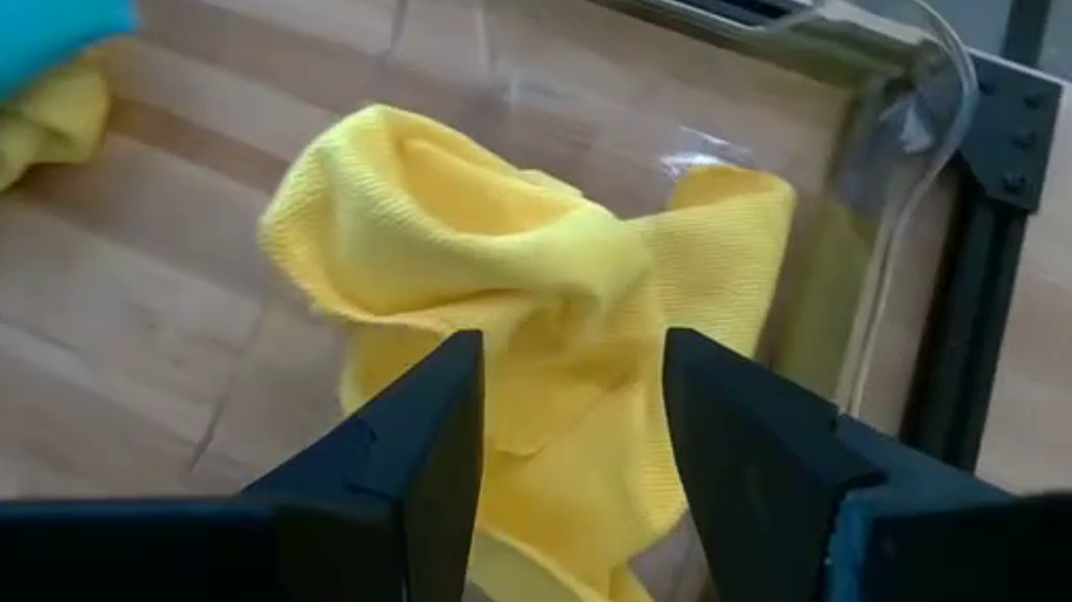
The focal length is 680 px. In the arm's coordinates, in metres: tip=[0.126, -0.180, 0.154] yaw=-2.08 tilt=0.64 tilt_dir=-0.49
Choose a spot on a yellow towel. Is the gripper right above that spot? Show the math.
Yellow towel: pixel (508, 312)
Going straight down, the gripper lands at: (556, 403)
Gap right in the image ~ -0.015 m
Gap up in the image ~ 0.021 m
Image right, in the arm's axes = (cos(yaw), sin(yaw)) = (cos(-2.08), sin(-2.08)) = (-0.487, -0.873)
Image up, in the arm's axes = (-sin(yaw), cos(yaw)) = (0.873, -0.487)
Move = gap right * image right + gap up * image up = -0.015 * (-0.487, -0.873) + 0.021 * (0.873, -0.487) = (0.026, 0.003) m
New position = tip + move = (0.126, -0.180) + (0.026, 0.003) = (0.152, -0.177) m
Length of the move = sqrt(0.026**2 + 0.003**2) = 0.026 m
Lined up (within 0.02 m)? 0.026 >= 0.02, so no
